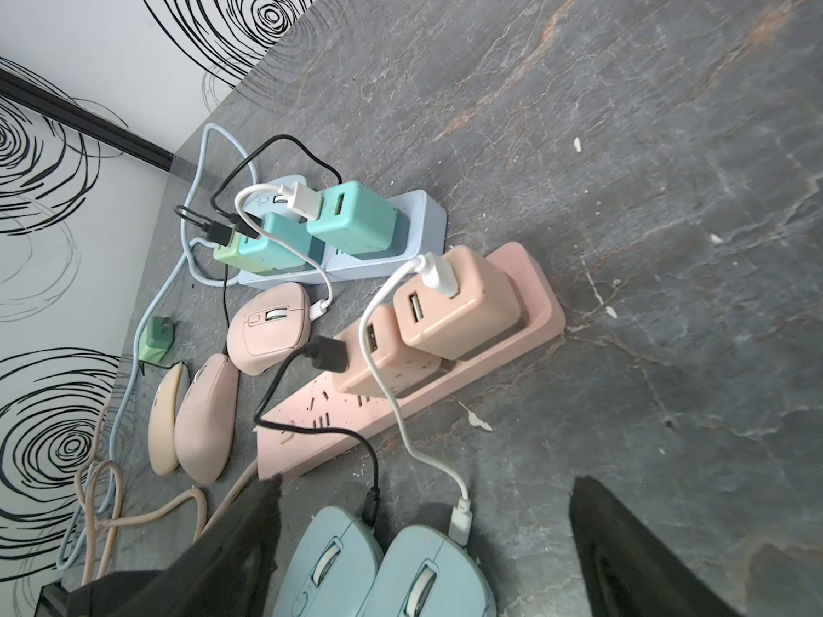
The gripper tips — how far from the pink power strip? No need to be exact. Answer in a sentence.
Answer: The separation between the fingertips and the pink power strip measures 179mm.
